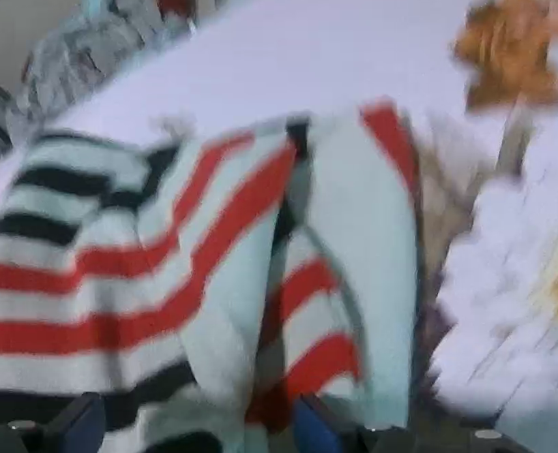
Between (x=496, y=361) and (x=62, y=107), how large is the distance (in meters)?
1.275

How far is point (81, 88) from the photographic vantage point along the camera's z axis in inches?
47.90

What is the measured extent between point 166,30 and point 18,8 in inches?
33.35

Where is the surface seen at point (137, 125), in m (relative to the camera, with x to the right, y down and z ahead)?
(-0.112, -0.083, 0.395)

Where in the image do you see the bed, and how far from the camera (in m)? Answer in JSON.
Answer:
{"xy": [280, 47], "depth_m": 0.356}

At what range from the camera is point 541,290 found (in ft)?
0.552

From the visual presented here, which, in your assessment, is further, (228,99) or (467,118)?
(228,99)

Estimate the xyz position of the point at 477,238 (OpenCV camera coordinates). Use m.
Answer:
(0.080, 0.003, 0.195)

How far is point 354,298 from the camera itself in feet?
0.626

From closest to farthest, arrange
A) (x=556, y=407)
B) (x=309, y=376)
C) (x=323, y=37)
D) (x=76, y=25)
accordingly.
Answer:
(x=556, y=407) → (x=309, y=376) → (x=323, y=37) → (x=76, y=25)

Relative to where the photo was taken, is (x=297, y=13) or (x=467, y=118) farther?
(x=297, y=13)

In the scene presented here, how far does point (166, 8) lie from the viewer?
1.287 metres

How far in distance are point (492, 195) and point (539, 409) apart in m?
0.092

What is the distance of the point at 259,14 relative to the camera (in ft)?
1.324

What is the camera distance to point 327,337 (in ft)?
0.590

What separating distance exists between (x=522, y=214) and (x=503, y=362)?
0.205 ft

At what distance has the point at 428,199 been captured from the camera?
21.9cm

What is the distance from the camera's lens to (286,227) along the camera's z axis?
0.725 feet
